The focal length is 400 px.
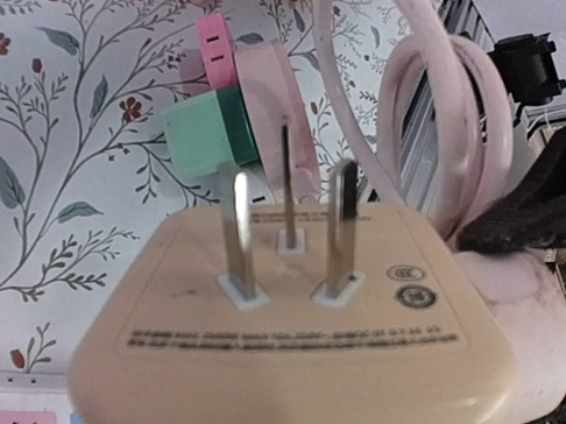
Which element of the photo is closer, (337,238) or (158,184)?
(337,238)

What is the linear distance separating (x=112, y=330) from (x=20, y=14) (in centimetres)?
24.0

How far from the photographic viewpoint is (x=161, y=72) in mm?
245

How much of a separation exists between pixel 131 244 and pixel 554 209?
0.716 feet

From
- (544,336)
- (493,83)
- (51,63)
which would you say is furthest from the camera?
(51,63)

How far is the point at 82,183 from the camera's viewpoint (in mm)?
211

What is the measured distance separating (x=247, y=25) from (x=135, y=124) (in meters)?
0.126

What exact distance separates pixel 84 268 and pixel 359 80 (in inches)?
11.49

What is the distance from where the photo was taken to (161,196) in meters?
0.241

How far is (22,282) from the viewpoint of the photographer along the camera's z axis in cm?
18.6

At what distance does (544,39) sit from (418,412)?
0.495 meters

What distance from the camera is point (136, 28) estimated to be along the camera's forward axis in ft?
0.770

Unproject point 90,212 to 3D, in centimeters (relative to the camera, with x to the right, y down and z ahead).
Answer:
(-11.2, 0.0, 21.3)

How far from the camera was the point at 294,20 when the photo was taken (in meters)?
0.320

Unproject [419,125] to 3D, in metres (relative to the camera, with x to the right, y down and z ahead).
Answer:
(0.153, -0.097, 0.419)

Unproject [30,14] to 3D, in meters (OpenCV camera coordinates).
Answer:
(-0.156, -0.121, 0.191)

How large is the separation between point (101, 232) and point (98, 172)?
0.035m

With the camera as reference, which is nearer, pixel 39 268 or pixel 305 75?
pixel 39 268

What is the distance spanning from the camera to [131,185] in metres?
0.229

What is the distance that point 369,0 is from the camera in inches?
15.39

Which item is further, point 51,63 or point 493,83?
point 51,63

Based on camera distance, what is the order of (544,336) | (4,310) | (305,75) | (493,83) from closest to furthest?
(544,336)
(493,83)
(4,310)
(305,75)

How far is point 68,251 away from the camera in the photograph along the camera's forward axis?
8.01 inches
